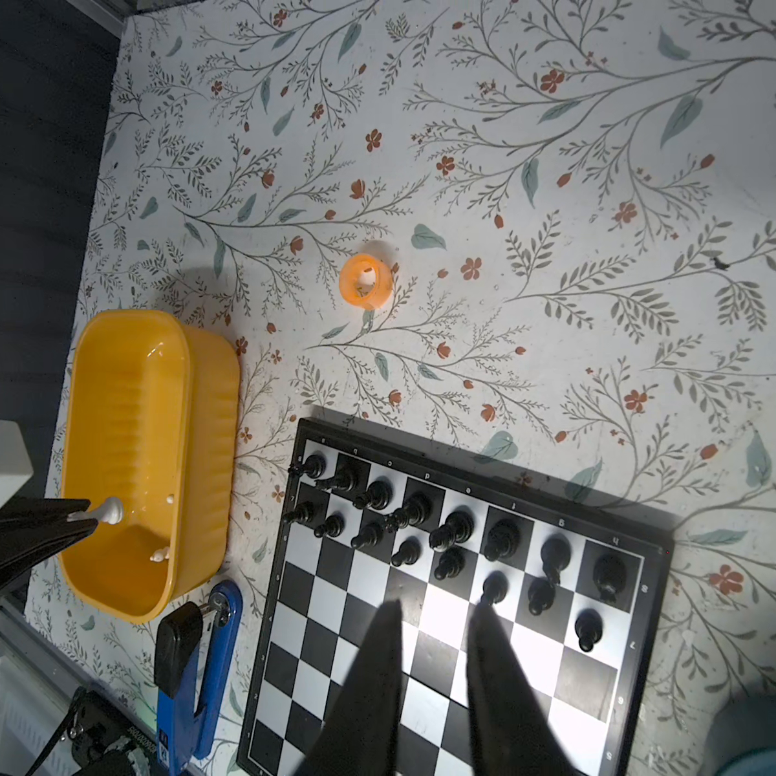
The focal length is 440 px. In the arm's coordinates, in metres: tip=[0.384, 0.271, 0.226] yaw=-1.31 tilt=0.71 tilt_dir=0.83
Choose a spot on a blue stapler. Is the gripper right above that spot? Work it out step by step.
Blue stapler: pixel (183, 718)
Spot straight below the gripper: (565, 497)
Offset right in the image: about -0.322 m
Offset up in the image: about -0.190 m
Image right, in the arm's axes = (cos(yaw), sin(yaw)) = (cos(-1.31), sin(-1.31)) = (0.258, -0.966)
Image up, in the arm's axes = (-sin(yaw), cos(yaw)) = (0.966, 0.258)
Move = offset right * image right + offset up * image up = -0.322 * (0.258, -0.966) + (-0.190) * (0.966, 0.258) = (-0.267, 0.262) m
Target = tip + move = (0.384, 0.271) + (-0.267, 0.262) = (0.117, 0.533) m
Length of the move = sqrt((-0.267)^2 + 0.262^2) = 0.374 m
Lined up (within 0.02 m)? 0.374 >= 0.02, so no
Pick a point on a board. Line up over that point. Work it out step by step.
Board: pixel (330, 586)
Spot straight below the gripper: (565, 497)
Offset right in the image: about -0.179 m
Offset up in the image: about -0.072 m
Image right, in the arm's axes = (cos(yaw), sin(yaw)) = (cos(-1.31), sin(-1.31)) = (0.258, -0.966)
Image up, in the arm's axes = (-sin(yaw), cos(yaw)) = (0.966, 0.258)
Move = offset right * image right + offset up * image up = -0.179 * (0.258, -0.966) + (-0.072) * (0.966, 0.258) = (-0.116, 0.154) m
Target = tip + move = (0.384, 0.271) + (-0.116, 0.154) = (0.268, 0.425) m
Length of the move = sqrt((-0.116)^2 + 0.154^2) = 0.193 m
Lined up already (within 0.02 m)? 0.193 >= 0.02, so no
